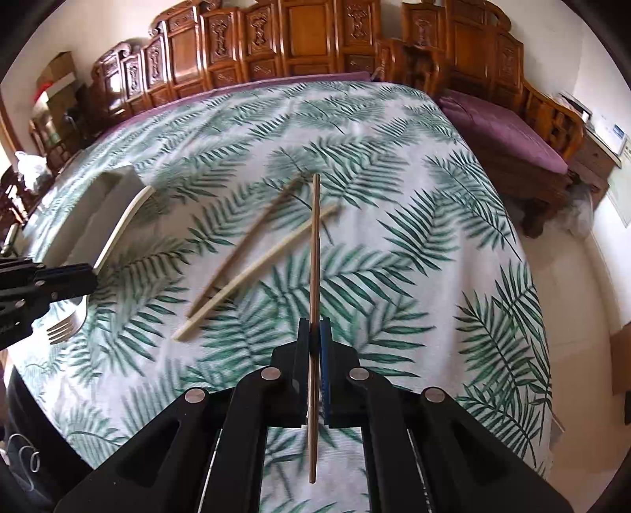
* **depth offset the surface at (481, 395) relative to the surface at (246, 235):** -9.2cm
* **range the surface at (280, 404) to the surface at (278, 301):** 12.2cm
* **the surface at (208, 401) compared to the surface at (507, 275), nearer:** the surface at (208, 401)
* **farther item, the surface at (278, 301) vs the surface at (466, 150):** the surface at (466, 150)
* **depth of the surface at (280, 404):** 6.8cm
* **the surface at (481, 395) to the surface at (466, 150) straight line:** 34.6cm
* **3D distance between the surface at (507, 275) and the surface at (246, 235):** 25.9cm
